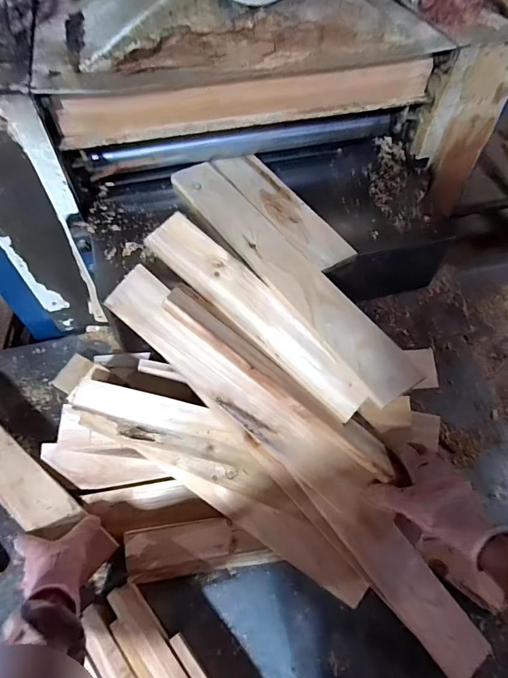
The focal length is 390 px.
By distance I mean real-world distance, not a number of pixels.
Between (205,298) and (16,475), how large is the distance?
0.39m

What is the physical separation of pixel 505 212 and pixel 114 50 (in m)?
1.96

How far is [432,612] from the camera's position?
1.648ft

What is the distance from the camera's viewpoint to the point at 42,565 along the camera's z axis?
1.536 ft

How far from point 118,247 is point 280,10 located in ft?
1.18

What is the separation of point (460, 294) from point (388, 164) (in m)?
0.35

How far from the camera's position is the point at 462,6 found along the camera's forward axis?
0.56 m

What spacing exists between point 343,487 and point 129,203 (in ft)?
1.71

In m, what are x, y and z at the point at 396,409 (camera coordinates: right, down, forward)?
(0.219, 0.109, 0.601)

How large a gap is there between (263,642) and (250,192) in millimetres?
637

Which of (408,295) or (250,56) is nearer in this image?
(250,56)

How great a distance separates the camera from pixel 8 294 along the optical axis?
669mm

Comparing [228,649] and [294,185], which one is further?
[294,185]

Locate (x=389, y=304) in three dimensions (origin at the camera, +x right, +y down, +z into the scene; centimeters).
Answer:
(29.4, -7.5, 84.4)

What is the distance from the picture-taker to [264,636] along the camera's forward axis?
0.52 m

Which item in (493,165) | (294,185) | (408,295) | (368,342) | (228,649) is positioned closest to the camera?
(368,342)

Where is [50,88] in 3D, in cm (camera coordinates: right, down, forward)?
(-23.1, -28.4, 44.3)

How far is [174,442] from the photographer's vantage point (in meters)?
0.53

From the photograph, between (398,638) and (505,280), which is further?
(505,280)

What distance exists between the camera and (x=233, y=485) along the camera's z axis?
1.775 ft

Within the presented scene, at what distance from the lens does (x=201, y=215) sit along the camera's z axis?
1.920 ft

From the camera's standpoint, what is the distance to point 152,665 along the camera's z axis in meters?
0.46

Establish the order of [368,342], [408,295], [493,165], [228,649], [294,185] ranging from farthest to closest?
[493,165] > [408,295] > [294,185] > [228,649] > [368,342]
